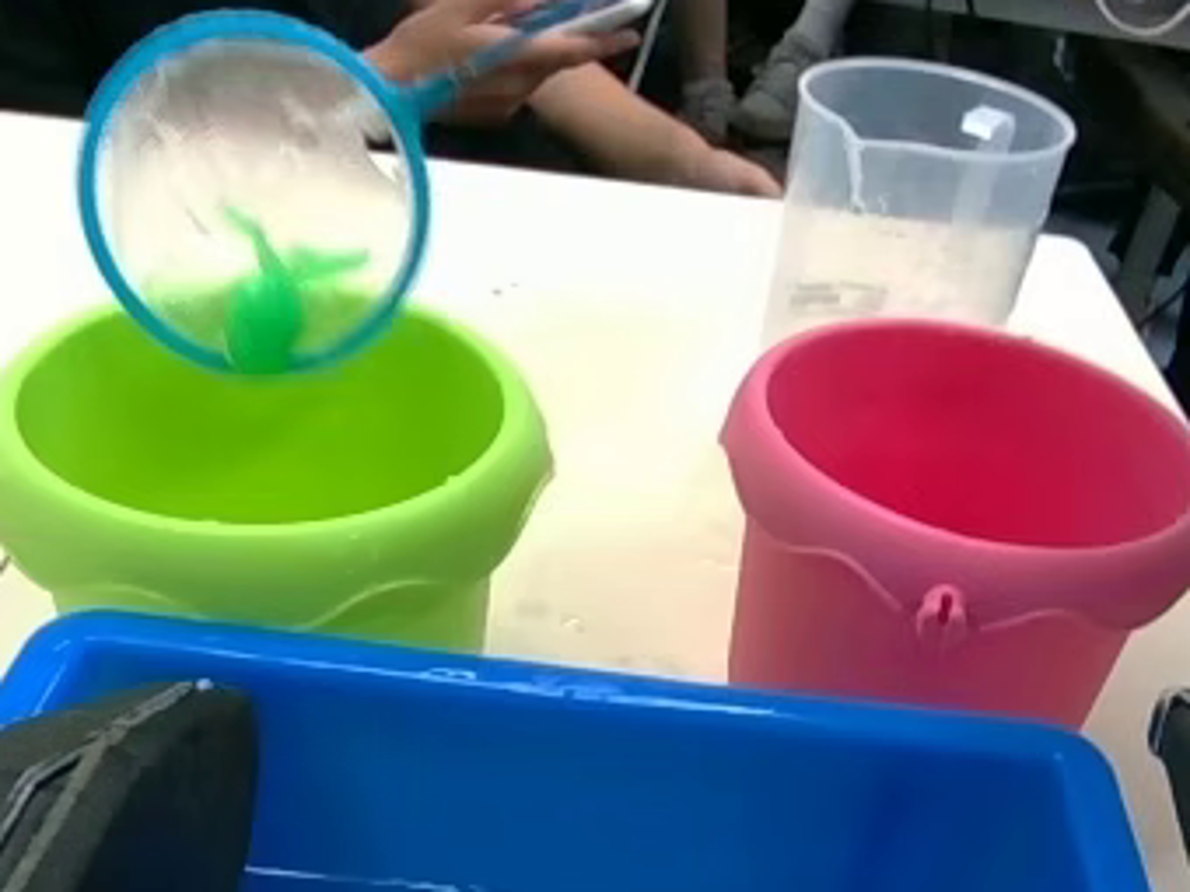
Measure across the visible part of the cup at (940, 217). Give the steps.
True span ≈ 8.6 cm
Endpoints: (786, 194), (1039, 232)
Apparent span = √((1039 − 786)² + (232 − 194)²) = 256 px
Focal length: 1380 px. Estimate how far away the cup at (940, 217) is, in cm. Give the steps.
Depth = focal length × true span ÷ apparent span = 1380 × 8.6 ÷ 256 = 46.4 cm
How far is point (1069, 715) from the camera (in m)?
0.294
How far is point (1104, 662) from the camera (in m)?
0.287
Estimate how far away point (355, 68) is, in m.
0.274
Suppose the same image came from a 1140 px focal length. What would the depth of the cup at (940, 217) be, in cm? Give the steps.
Depth = focal length × true span ÷ apparent span = 1140 × 8.6 ÷ 256 = 38.3 cm
